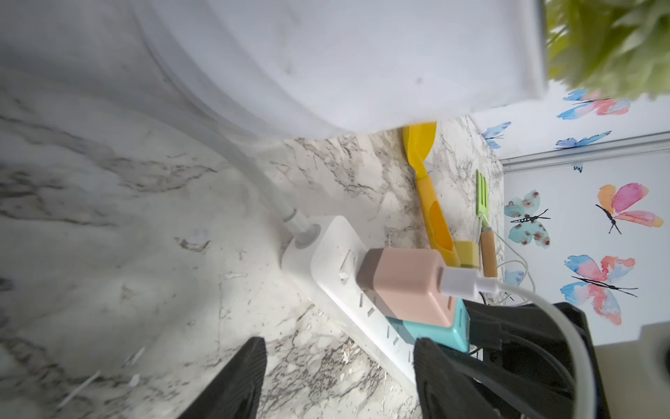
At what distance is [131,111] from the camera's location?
91mm

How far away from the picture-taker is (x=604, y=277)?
57.1 centimetres

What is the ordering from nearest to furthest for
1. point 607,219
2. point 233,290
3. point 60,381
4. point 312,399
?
point 60,381
point 233,290
point 312,399
point 607,219

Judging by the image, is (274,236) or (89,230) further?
(274,236)

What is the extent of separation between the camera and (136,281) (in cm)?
9.1

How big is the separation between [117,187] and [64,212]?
16mm

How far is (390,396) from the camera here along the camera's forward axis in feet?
0.71

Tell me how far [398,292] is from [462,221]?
0.32 m

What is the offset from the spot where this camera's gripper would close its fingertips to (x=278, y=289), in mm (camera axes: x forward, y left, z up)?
(40, 34, 9)

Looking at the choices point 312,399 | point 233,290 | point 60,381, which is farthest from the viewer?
point 312,399

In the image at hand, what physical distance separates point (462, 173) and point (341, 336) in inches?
13.28

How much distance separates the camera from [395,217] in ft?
0.76

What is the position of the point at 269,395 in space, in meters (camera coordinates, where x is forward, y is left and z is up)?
(0.129, 0.038, -0.094)

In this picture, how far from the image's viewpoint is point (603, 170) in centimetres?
58.9

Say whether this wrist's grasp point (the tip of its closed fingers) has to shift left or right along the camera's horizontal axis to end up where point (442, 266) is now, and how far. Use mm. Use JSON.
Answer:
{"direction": "right", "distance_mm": 56}

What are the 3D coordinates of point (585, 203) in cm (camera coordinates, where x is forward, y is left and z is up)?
(60.6, -63.9, 2.4)

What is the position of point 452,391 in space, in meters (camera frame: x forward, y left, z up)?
(0.066, -0.032, -0.047)

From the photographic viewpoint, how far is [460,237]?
373mm

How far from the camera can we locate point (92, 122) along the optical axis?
0.275 feet

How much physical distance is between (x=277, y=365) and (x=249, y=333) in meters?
0.03

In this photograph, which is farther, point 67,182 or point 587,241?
point 587,241

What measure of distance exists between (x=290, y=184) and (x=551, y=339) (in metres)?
0.18

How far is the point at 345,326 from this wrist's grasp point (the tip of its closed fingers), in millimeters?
64

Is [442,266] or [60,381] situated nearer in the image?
[60,381]

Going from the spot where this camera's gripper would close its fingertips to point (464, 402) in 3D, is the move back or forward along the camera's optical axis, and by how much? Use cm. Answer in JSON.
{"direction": "back", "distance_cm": 3.3}

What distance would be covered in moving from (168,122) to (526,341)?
0.718 feet

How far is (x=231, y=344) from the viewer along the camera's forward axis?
0.12 meters
